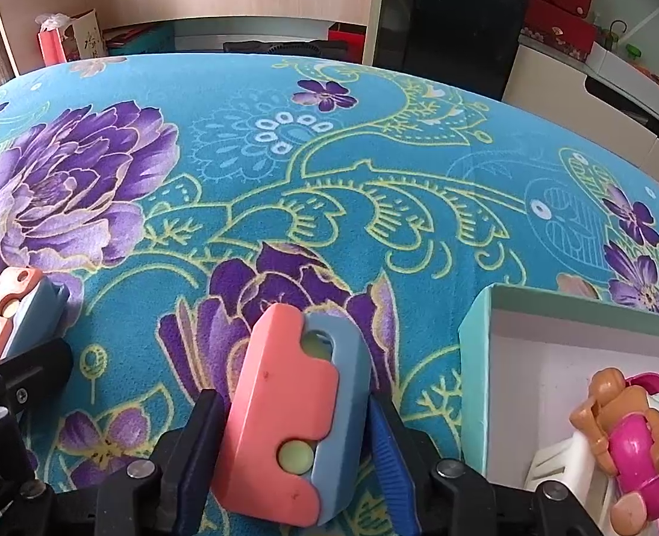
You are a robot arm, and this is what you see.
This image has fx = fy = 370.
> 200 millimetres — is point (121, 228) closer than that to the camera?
yes
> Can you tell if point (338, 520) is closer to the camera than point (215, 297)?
yes
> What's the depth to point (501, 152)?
It's 221 millimetres away.
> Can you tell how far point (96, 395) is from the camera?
I'd say 108 millimetres.
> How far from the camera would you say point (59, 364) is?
105 millimetres.
